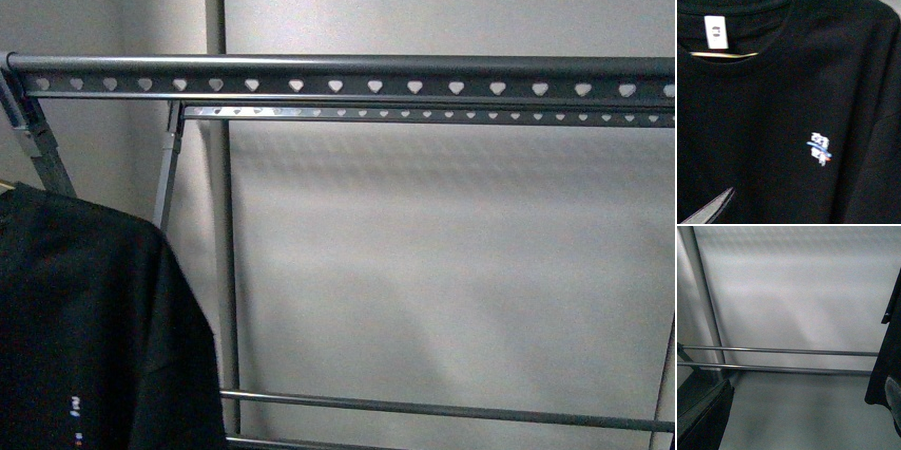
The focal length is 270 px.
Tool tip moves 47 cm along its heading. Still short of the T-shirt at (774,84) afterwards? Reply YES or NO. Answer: NO
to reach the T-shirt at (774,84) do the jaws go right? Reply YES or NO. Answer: NO
